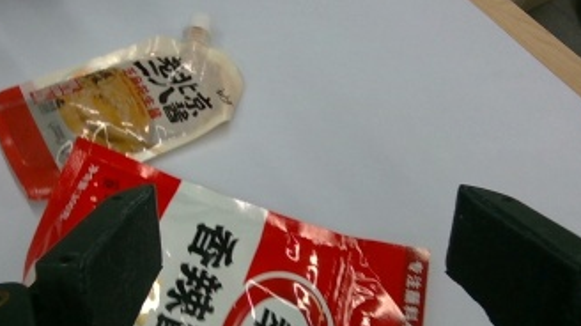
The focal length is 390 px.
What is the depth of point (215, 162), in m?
0.258
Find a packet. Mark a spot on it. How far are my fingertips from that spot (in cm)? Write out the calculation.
Where the fingertips would meet: at (300, 202), depth: about 11.2 cm
Packet: at (149, 96), depth: about 25.7 cm
Ahead = object depth - fingertip depth = 25.7 - 11.2 = 14.5 cm
Right of the fingertips: about -8.9 cm
Down from the fingertips: about -6.3 cm
Straight-line distance = sqrt(ahead^2 + right^2 + down^2) = sqrt(14.5^2 + (-8.9)^2 + (-6.3)^2) = 18.1 cm
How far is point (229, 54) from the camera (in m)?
0.306
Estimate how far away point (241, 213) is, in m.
0.239
